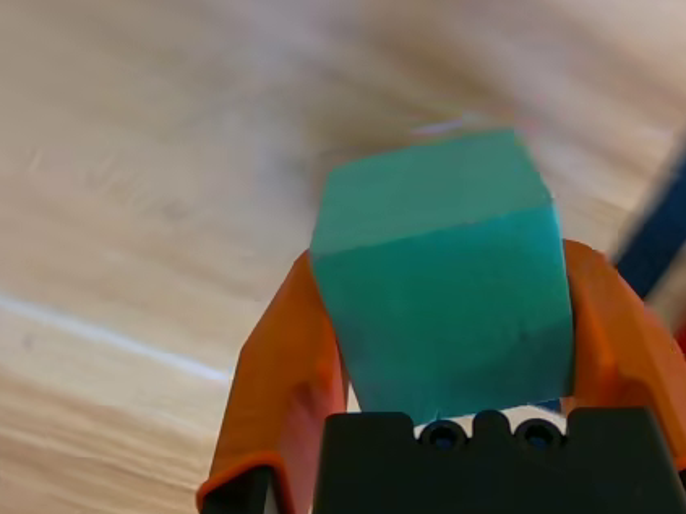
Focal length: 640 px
camera depth of pixel (672,505)	2.6in
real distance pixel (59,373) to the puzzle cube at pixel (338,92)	Not found
green cube position in the image	(441,281)
depth to pixel (544,325)	4.4in
